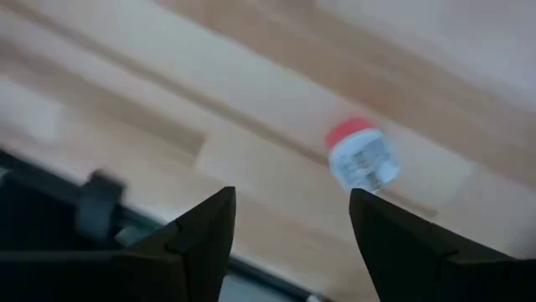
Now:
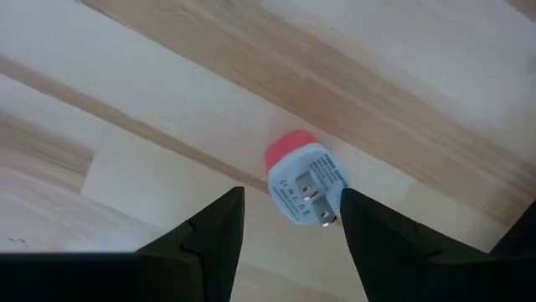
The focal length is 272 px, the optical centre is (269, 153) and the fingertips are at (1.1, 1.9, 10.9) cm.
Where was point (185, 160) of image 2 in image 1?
[267, 142]
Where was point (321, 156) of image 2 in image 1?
[375, 139]
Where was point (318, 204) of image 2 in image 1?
[371, 177]
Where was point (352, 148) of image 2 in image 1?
[407, 131]
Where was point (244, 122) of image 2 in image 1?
[312, 110]
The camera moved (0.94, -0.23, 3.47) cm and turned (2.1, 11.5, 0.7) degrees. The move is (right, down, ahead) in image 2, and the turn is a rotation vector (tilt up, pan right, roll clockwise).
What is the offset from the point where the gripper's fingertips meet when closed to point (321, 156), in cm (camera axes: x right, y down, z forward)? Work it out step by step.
Same point in image 1: (375, 139)
Lens distortion: small
With the camera's turn undone = (375, 139) rotated by (-2.1, -11.5, -0.7) degrees = (316, 149)
Parallax in y = 149 - 156 = -7 px, too small to triangulate
Estimated depth ~ 10.8 cm
Right of the camera = (x - centre x) * depth / focal length = (321 - 269) * 10.8 / 272 = 2.1 cm
Down from the camera = (y - centre y) * depth / focal length = (156 - 153) * 10.8 / 272 = 0.1 cm
Offset = (right, down, depth) - fingertips = (2.1, 0.1, 10.8) - (1.1, 1.9, 10.9) = (1.0, -1.8, -0.1) cm
Between the fingers? maybe
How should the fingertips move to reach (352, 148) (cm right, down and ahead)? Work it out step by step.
Same point in image 1: (407, 131)
Lens distortion: small
With the camera's turn undone = (407, 131) rotated by (-2.1, -11.5, -0.7) degrees = (344, 141)
Parallax in x = 344 - 352 = -8 px, too small to triangulate
Estimated depth ~ 13.6 cm
Right of the camera = (x - centre x) * depth / focal length = (352 - 269) * 13.6 / 272 = 4.1 cm
Down from the camera = (y - centre y) * depth / focal length = (148 - 153) * 13.6 / 272 = -0.2 cm
Offset = (right, down, depth) - fingertips = (4.1, -0.2, 13.6) - (1.1, 1.9, 10.9) = (3.0, -2.1, 2.7) cm
Between the fingers? no
